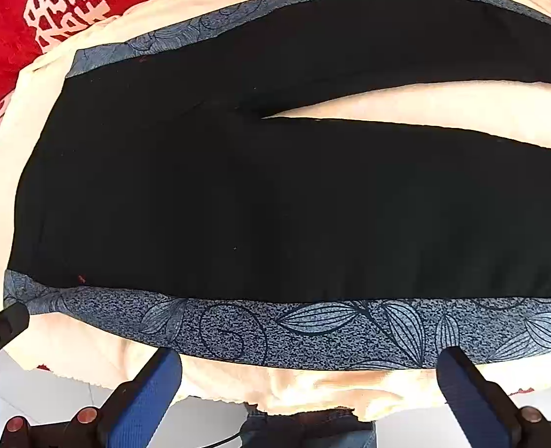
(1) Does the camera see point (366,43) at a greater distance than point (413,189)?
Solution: Yep.
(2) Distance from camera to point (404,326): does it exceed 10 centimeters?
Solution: Yep.
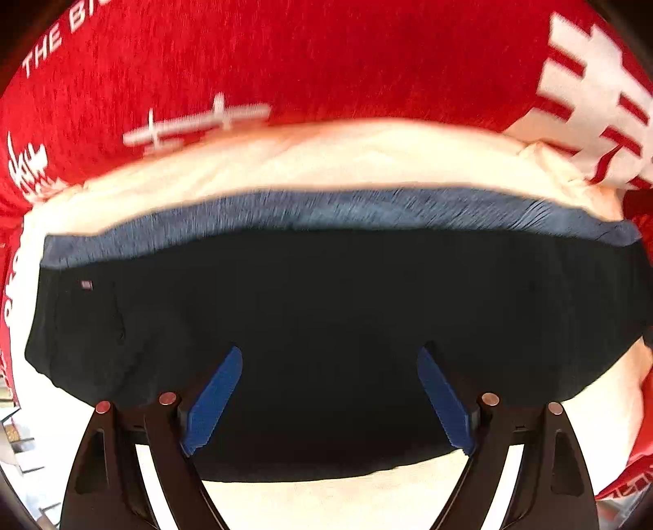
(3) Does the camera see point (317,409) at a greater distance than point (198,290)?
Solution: Nope.
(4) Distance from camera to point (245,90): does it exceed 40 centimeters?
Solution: Nope.
